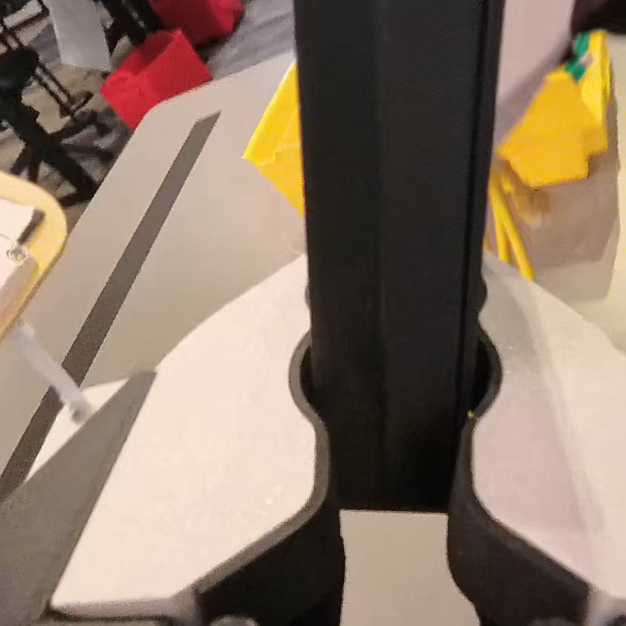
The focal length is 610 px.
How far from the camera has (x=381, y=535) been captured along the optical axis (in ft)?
1.204

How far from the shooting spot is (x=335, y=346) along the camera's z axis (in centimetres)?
8.9

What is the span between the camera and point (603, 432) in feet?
0.252

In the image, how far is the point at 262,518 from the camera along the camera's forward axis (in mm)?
72

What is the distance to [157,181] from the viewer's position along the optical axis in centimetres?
87.2

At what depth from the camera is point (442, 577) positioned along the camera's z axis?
33.1 centimetres

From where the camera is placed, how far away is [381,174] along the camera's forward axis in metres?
0.077
